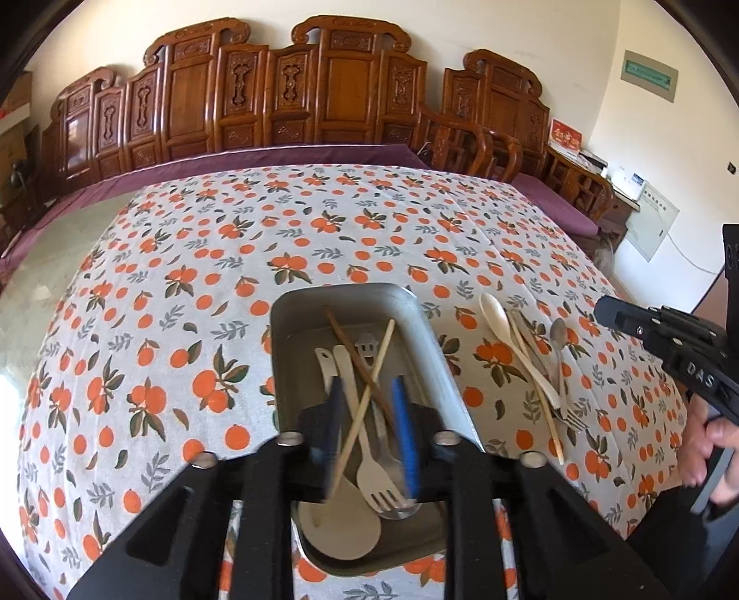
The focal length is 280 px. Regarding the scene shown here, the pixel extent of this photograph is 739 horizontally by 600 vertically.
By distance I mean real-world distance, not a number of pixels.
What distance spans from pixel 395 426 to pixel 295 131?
122.1 cm

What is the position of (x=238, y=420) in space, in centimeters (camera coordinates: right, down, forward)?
(-10.5, 8.5, 20.0)

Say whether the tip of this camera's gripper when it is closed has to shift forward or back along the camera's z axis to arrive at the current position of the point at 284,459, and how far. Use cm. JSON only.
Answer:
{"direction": "back", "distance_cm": 6.1}

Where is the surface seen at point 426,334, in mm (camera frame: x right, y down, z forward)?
(46, 17, 225)

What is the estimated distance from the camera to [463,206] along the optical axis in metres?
0.522

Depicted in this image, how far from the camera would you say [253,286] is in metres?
0.298

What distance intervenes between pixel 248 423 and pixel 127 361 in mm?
155

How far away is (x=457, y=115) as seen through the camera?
1086mm

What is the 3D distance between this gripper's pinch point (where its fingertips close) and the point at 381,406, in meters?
0.097

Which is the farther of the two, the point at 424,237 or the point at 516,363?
the point at 424,237

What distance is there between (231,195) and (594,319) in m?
0.660

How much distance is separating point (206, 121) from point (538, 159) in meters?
1.727

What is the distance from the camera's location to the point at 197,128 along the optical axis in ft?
2.824

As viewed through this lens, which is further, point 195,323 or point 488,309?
point 488,309

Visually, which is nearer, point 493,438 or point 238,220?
point 493,438

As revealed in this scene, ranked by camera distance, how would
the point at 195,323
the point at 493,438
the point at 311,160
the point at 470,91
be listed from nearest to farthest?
the point at 493,438, the point at 195,323, the point at 311,160, the point at 470,91

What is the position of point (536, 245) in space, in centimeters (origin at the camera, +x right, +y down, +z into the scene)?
(31.9, -13.1, 46.6)

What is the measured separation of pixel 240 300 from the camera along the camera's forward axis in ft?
0.930

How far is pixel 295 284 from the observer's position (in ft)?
1.016

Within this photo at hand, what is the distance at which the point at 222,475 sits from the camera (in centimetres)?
6.4

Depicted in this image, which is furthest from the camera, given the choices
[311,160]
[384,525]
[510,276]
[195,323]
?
[311,160]

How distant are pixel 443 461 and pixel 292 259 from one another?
0.309 meters

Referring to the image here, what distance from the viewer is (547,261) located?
43.4 centimetres

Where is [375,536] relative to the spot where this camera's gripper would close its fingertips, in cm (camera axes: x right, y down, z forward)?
(0.4, 10.8, 1.1)

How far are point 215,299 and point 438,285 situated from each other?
26.2 cm

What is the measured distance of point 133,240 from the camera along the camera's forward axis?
0.334 m

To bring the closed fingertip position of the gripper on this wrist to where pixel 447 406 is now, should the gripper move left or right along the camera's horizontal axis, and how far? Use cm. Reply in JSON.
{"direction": "right", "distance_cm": 5.8}
